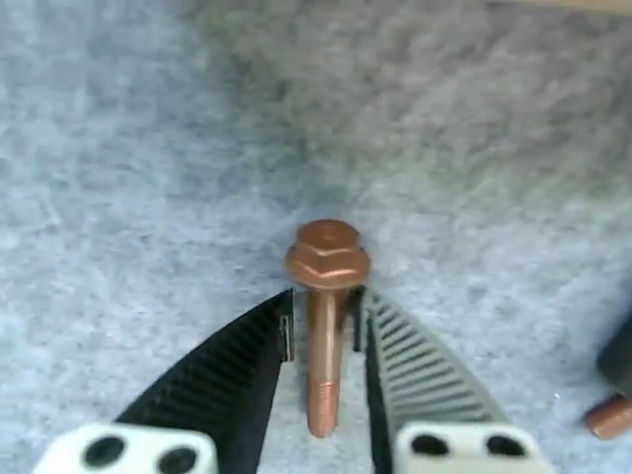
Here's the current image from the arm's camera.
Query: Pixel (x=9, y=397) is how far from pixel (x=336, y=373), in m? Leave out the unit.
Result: 0.108
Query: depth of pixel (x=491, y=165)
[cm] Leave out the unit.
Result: 9.9
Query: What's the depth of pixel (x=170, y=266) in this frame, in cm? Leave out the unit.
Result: 11.5
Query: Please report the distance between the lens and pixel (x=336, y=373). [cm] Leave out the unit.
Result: 12.1
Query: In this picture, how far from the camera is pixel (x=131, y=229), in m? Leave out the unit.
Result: 0.110
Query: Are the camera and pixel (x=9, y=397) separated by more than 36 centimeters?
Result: Nope
